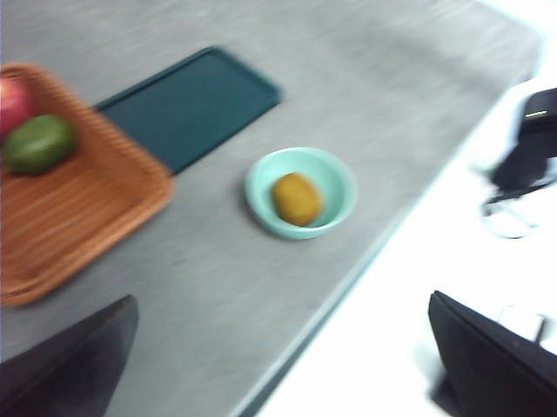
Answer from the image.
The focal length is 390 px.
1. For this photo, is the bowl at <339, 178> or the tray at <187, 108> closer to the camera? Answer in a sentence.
Of the tray at <187, 108> and the bowl at <339, 178>, the one nearer the lens is the bowl.
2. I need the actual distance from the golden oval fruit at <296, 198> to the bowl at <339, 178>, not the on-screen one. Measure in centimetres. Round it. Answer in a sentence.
Measured point to point, the golden oval fruit at <296, 198> and the bowl at <339, 178> are 7 centimetres apart.
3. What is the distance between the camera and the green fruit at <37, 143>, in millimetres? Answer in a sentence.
The range from the camera to the green fruit at <37, 143> is 434 millimetres.
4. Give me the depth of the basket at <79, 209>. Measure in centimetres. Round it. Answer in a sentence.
The camera sees the basket at <79, 209> at a depth of 45 centimetres.
